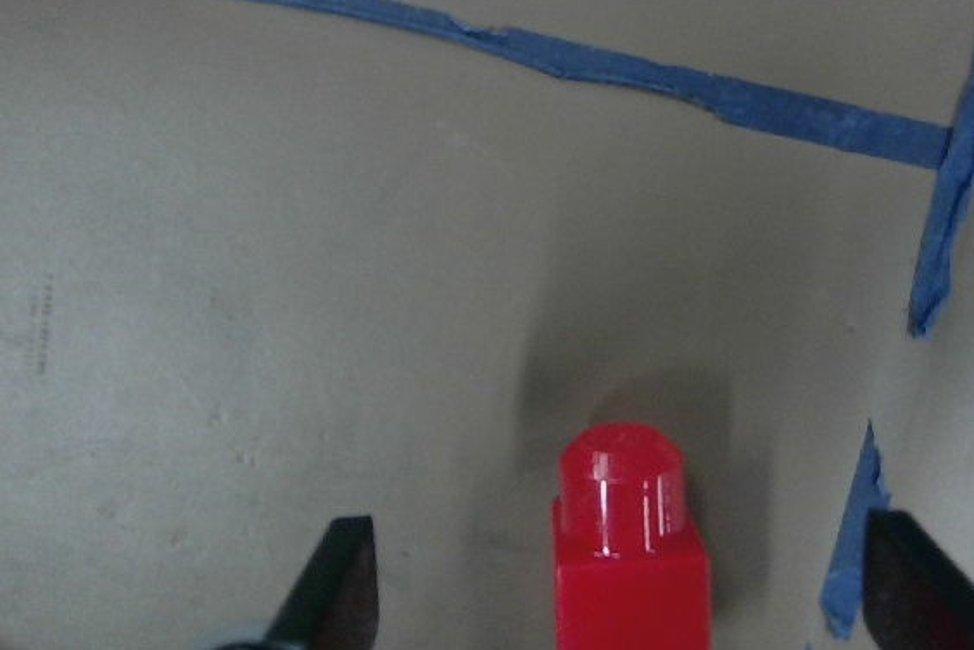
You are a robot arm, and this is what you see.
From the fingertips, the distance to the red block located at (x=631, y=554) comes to 0.5 centimeters.
